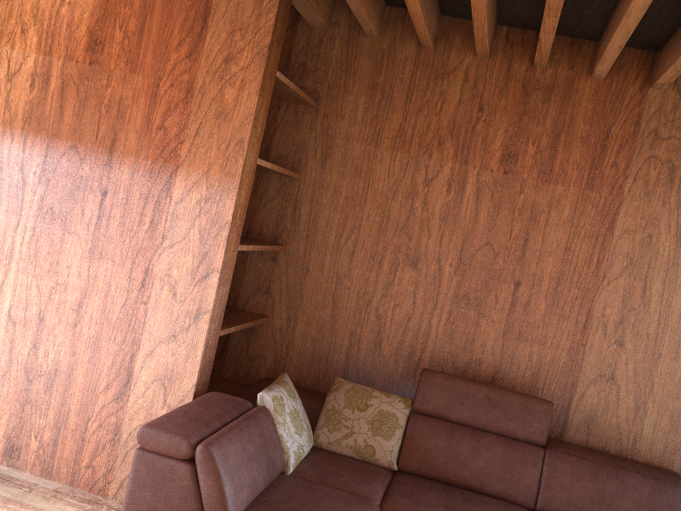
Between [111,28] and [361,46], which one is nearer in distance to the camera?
[111,28]

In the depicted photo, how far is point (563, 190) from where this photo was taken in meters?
3.48

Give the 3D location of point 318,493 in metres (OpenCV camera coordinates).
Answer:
(-0.09, 0.92, 2.78)

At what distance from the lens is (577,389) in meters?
3.47

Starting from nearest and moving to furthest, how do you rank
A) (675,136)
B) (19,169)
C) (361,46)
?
(19,169) → (675,136) → (361,46)

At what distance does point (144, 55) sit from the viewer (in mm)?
3026

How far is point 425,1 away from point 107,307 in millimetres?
1872

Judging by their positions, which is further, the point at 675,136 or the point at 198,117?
the point at 675,136

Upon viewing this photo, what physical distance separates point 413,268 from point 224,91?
51.4 inches

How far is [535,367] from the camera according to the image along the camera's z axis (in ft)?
11.5

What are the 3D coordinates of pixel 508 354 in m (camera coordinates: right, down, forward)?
(0.83, 0.49, 3.54)

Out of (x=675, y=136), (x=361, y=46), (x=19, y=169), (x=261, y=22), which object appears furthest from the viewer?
(x=361, y=46)

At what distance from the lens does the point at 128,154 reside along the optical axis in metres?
3.04

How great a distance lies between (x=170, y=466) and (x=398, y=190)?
183cm

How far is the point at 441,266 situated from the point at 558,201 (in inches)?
25.6

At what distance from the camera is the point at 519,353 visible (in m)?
3.53

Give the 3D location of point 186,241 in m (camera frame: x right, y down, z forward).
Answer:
(-0.63, -0.06, 2.99)

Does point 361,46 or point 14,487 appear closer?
point 14,487

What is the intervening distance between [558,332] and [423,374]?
2.28ft

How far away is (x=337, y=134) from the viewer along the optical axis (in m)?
3.71

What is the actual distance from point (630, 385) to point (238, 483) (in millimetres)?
1991

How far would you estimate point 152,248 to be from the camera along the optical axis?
302 cm

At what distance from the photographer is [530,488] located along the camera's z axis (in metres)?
3.16
